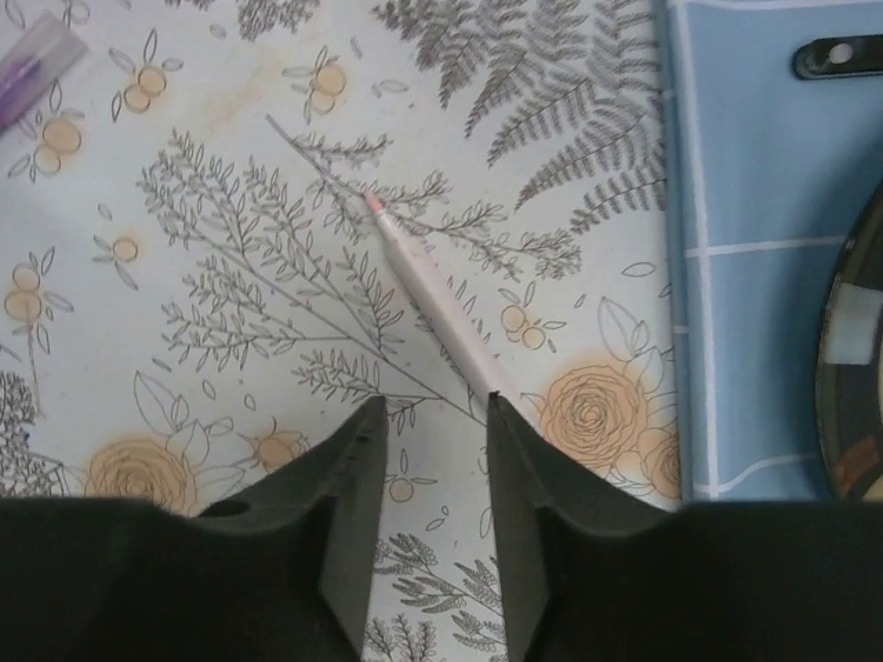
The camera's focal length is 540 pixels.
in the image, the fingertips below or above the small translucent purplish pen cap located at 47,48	below
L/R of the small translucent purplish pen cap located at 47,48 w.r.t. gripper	left
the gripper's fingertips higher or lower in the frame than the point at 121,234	lower
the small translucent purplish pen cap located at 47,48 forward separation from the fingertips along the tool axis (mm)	109
